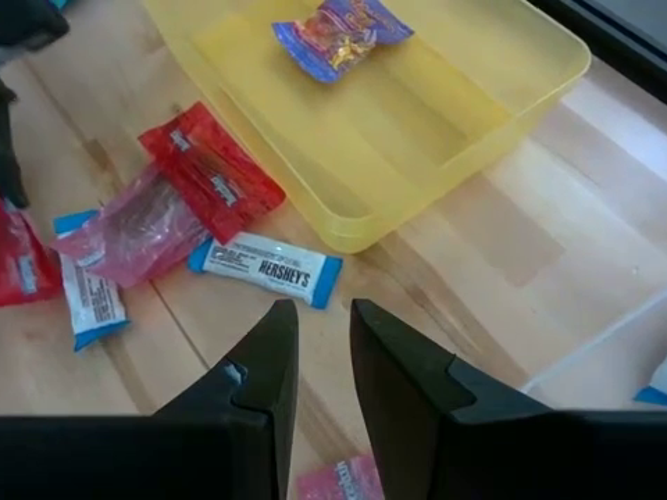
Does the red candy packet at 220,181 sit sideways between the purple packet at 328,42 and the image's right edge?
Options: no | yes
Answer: no
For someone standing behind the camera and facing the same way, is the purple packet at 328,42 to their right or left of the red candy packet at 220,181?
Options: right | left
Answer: right
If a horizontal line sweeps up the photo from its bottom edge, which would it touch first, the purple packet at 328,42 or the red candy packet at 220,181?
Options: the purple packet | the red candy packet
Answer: the red candy packet
